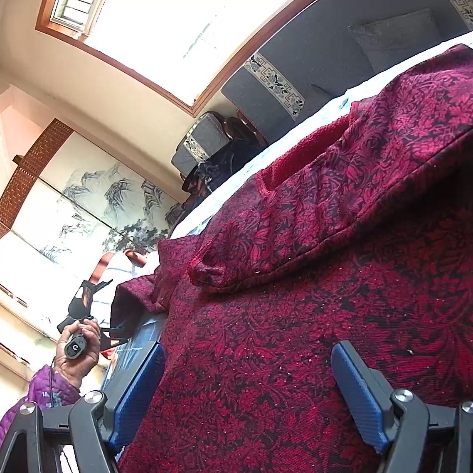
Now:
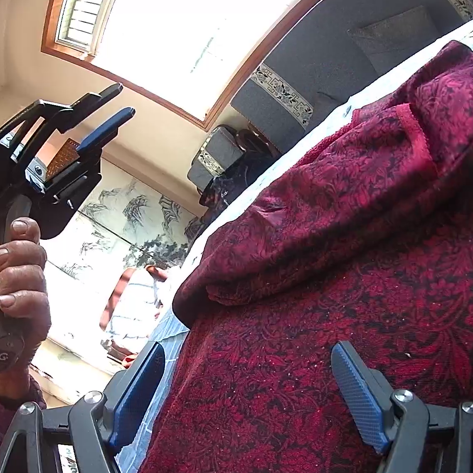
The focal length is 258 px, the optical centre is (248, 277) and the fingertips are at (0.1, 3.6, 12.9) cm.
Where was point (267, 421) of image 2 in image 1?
[257, 417]
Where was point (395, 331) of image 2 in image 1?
[397, 326]
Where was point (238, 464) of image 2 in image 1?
[226, 462]
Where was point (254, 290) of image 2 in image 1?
[242, 279]
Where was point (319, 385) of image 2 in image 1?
[314, 381]
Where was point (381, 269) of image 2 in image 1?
[381, 261]
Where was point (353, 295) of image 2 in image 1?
[350, 287]
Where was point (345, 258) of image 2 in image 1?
[341, 248]
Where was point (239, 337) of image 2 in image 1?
[224, 327]
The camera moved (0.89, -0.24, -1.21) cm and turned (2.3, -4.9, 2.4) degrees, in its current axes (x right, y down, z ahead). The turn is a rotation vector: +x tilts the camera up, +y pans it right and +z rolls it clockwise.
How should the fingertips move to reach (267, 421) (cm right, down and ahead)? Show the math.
In image 1: (257, 417)
Lens distortion: noticeable, but triangulation still works here
Corrected for the turn = (257, 417) rotated by (-2.3, 4.9, -2.4) degrees = (286, 431)
Parallax in x = 286 - 267 = 19 px
Pixels from centre = 286 - 248 = 38 px
Depth = (focal length * move right - pixels from centre * move ahead) / parallax = (258 * 0.89 - 38 * (-1.21)) / 19 = (229.62 - (-45.98)) / 19 = 275.6 / 19 = 14.5 cm
Right of the camera ~ 1.2 cm
Down from the camera ~ 9.2 cm
Offset = (right, down, depth) - fingertips = (1.2, 9.2, 14.5) - (0.1, 3.6, 12.9) = (1.1, 5.6, 1.6) cm
Between the fingers? no
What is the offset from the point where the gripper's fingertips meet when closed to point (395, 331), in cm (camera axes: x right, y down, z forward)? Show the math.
In image 1: (397, 326)
Lens distortion: noticeable, but triangulation still works here
Corrected for the turn = (397, 326) rotated by (-2.3, 4.9, -2.4) degrees = (432, 333)
Parallax in x = 432 - 395 = 37 px
Pixels from centre = 432 - 248 = 184 px
Depth = (focal length * move right - pixels from centre * move ahead) / parallax = (258 * 0.89 - 184 * (-1.21)) / 37 = (229.62 - (-222.64)) / 37 = 452.26 / 37 = 12.2 cm
Right of the camera ~ 8.0 cm
Down from the camera ~ 3.0 cm
Offset = (right, down, depth) - fingertips = (8.0, 3.0, 12.2) - (0.1, 3.6, 12.9) = (7.9, -0.6, -0.7) cm
Between the fingers? no
